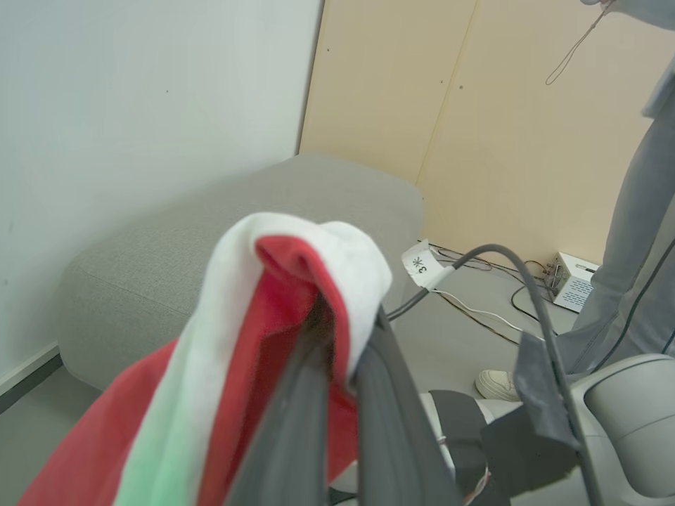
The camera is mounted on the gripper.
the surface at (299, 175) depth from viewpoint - 123 cm
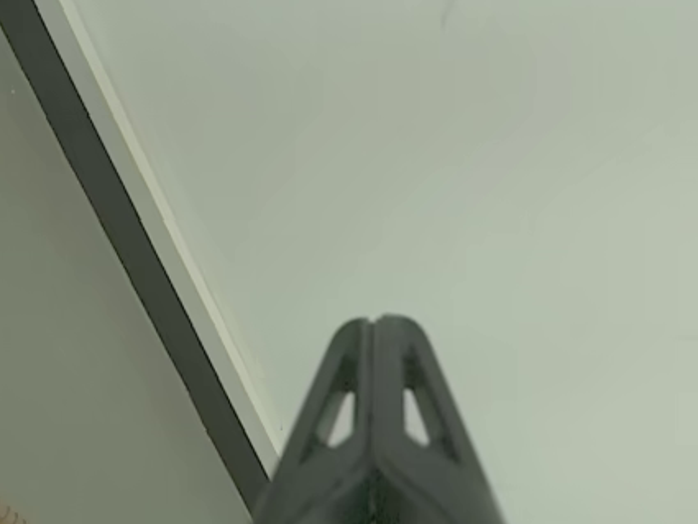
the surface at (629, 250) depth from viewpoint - 67 cm
